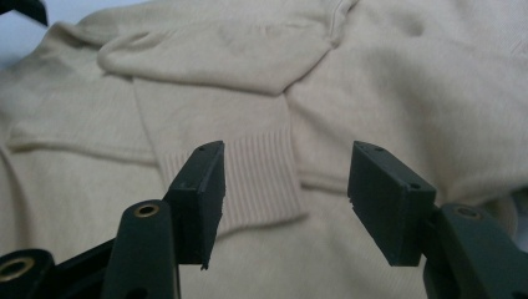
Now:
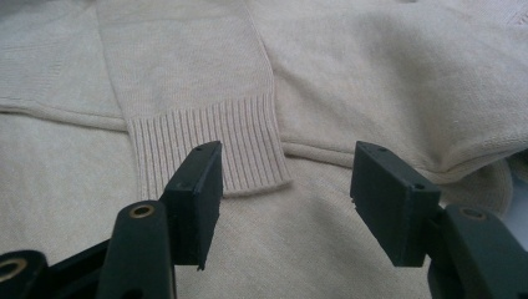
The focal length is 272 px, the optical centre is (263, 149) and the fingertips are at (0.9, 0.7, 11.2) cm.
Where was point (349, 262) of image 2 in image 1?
[363, 289]
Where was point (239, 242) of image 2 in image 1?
[262, 268]
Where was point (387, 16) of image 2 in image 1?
[393, 51]
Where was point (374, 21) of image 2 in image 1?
[381, 56]
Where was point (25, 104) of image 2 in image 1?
[69, 140]
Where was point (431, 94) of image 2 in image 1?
[435, 130]
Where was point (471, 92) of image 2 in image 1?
[471, 131]
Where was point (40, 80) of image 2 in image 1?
[81, 118]
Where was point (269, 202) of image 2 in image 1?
[288, 232]
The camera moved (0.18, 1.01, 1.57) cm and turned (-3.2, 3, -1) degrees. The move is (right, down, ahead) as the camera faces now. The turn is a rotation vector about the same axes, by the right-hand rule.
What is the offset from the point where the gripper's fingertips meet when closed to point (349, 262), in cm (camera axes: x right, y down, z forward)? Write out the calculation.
Same point in image 1: (363, 289)
Lens distortion: small
Corrected for the turn = (363, 289) rotated by (3.2, -3, 1) degrees = (343, 270)
Shift in y = 270 − 262 = 8 px, too small to triangulate
Depth by eye ≈ 11.5 cm
Right of the camera = (x − centre x) × depth ÷ focal length = (349 − 263) × 11.5 ÷ 272 = 3.6 cm
Down from the camera = (y − centre y) × depth ÷ focal length = (262 − 149) × 11.5 ÷ 272 = 4.8 cm
From the fingertips = (right, down, depth) − fingertips = (3.6, 4.8, 11.5) − (0.9, 0.7, 11.2) = (2.7, 4.1, 0.3) cm
If I closed now, would that point be between the fingertips? no
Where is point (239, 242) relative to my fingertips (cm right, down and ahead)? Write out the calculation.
Same point in image 1: (262, 268)
Lens distortion: small
Corrected for the turn = (262, 268) rotated by (3.2, -3, 1) degrees = (246, 250)
Shift in y = 250 − 242 = 8 px, too small to triangulate
Depth by eye ≈ 12.3 cm
Right of the camera = (x − centre x) × depth ÷ focal length = (239 − 263) × 12.3 ÷ 272 = -1.1 cm
Down from the camera = (y − centre y) × depth ÷ focal length = (242 − 149) × 12.3 ÷ 272 = 4.2 cm
From the fingertips = (right, down, depth) − fingertips = (-1.1, 4.2, 12.3) − (0.9, 0.7, 11.2) = (-2.0, 3.5, 1.1) cm
If I closed now, would that point be between the fingertips? no
